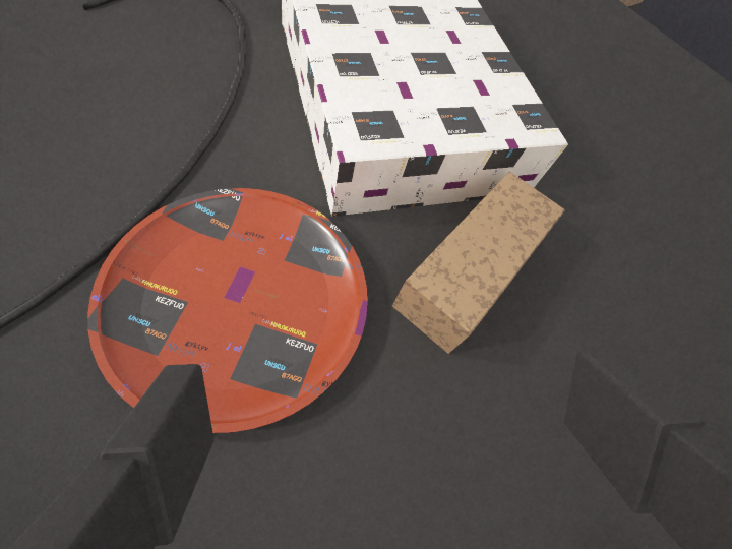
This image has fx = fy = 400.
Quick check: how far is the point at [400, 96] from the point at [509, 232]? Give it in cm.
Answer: 10.7
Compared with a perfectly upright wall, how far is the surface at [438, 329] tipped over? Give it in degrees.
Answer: 0
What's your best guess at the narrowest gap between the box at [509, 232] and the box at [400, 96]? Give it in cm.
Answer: 0.4
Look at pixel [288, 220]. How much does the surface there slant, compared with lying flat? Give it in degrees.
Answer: 25
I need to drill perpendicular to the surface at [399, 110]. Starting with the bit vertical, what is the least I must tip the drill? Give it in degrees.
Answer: 0
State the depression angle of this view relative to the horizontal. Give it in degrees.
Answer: 60
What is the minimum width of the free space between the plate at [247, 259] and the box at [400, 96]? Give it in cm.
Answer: 1.0
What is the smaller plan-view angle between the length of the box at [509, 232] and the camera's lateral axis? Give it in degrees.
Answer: 49
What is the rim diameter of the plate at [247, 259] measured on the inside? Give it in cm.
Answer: 13.0
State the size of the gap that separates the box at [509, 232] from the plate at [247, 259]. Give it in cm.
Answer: 1.6
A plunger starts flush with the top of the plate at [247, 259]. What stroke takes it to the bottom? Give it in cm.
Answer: 0.9
